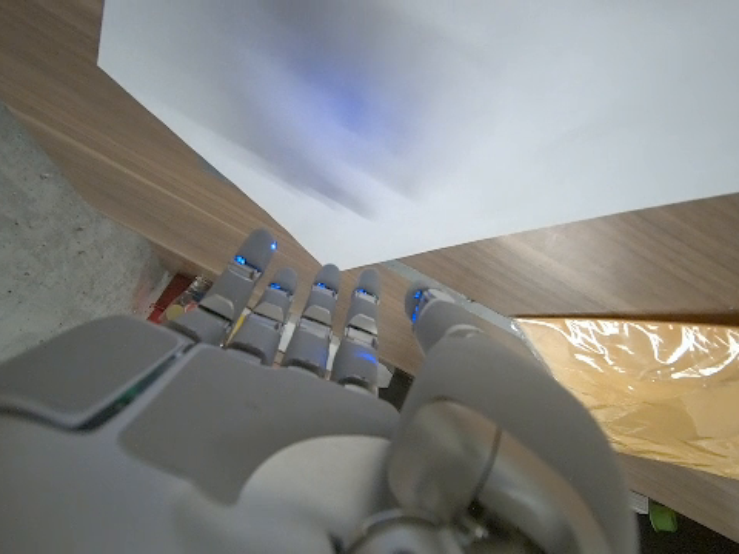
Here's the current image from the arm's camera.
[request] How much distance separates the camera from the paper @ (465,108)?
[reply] The depth of the paper @ (465,108) is 148 mm.
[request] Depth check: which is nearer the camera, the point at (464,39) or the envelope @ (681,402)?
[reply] Of the point at (464,39) and the envelope @ (681,402), the one in front from the camera's view is the point at (464,39).
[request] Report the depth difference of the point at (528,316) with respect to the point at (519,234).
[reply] Measured from the camera, the point at (528,316) sits behind the point at (519,234) by 63 mm.
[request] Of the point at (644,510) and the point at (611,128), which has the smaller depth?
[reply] The point at (644,510) and the point at (611,128) differ in depth, and the closer of them is the point at (611,128).
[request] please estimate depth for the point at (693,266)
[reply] By my estimate, the point at (693,266) is 168 mm from the camera.
